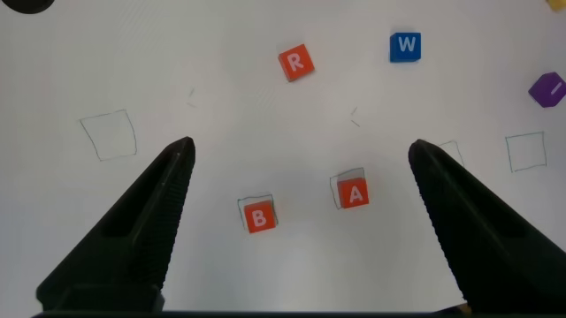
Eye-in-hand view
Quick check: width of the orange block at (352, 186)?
around 30 mm
